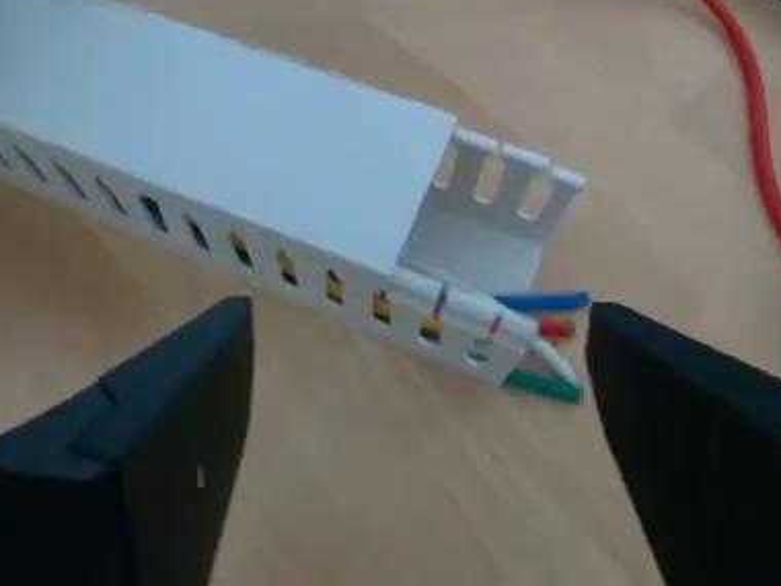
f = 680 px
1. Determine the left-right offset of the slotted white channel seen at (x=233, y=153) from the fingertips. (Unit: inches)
Just about 1.6in left.
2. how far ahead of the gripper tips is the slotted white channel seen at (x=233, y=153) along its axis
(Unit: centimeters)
About 6.6cm, forward only.
